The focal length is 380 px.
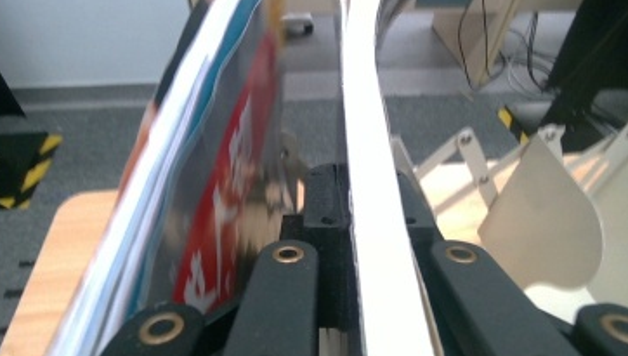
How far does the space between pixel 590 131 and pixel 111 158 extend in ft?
5.812

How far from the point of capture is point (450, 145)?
0.279 meters

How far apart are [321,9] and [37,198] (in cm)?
115.8

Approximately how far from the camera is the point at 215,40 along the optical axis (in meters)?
0.099

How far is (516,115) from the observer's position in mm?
1523

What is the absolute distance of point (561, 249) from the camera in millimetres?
264

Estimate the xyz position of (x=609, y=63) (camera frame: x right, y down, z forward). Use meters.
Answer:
(0.999, -0.387, 1.253)

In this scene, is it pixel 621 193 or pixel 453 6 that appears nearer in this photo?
pixel 621 193

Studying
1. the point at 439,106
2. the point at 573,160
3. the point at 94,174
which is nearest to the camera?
the point at 573,160

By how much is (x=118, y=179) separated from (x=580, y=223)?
1.318 metres

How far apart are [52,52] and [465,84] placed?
1668 millimetres

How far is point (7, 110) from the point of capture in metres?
1.412

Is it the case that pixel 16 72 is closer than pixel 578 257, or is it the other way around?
pixel 578 257

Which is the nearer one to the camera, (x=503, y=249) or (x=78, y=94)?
(x=503, y=249)

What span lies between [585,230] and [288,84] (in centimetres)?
148.0

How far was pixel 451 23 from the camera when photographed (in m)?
1.811

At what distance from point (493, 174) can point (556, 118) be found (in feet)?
4.650

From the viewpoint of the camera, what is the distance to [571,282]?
0.257 m

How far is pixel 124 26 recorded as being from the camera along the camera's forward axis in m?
1.328

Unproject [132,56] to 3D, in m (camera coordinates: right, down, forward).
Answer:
(-0.688, -0.461, 1.415)

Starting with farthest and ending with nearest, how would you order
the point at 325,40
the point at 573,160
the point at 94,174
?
the point at 325,40, the point at 94,174, the point at 573,160

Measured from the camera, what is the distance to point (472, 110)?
154.5cm

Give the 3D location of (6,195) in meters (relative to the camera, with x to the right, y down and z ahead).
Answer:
(-0.974, 0.055, 1.183)
